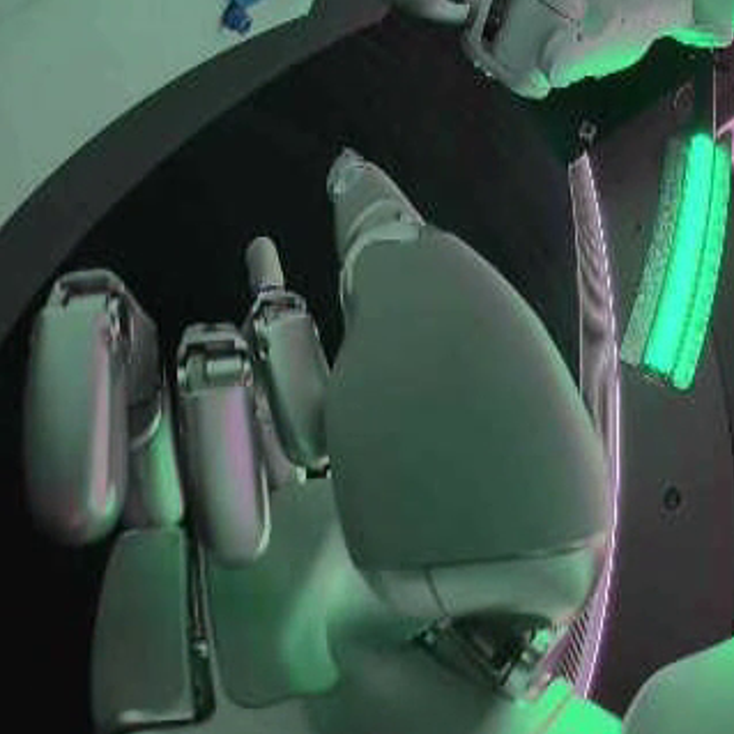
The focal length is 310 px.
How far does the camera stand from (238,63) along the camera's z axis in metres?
0.262

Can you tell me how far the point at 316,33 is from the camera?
36.7 centimetres

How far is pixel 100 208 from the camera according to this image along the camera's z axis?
21.5 centimetres

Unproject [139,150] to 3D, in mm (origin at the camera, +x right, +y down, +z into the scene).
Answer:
(-223, -159, 219)

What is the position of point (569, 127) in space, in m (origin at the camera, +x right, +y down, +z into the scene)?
(1.766, -1.537, 1.981)

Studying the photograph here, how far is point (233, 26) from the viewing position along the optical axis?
0.594ft

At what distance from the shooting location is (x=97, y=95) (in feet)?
0.403

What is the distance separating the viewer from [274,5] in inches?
8.69

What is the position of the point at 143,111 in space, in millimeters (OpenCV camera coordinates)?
(-197, -170, 187)

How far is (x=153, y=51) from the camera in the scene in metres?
0.140

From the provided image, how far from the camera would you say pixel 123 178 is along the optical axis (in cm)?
22.3

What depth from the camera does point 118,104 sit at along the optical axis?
5.78 inches

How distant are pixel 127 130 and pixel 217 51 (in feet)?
0.341
